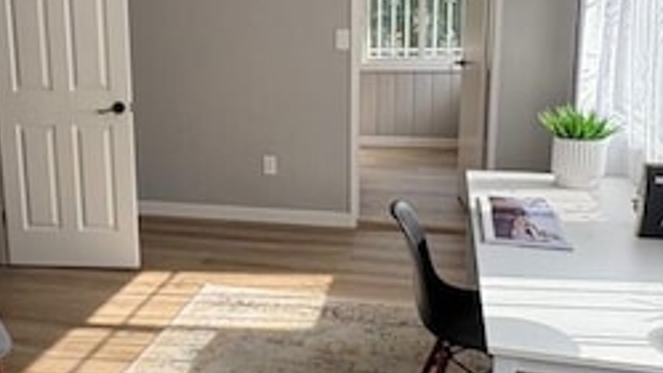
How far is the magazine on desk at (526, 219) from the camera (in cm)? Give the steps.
Edges: (484, 225), (564, 229)
Physical span ≈ 26.4 cm
Span in pixels = √((564 - 484)² + (229 - 225)²) = 80 px
Focal length ≈ 710 px
Depth = focal length × physical span / span in pixels = 710 × 26.4 / 80 = 234.3 cm
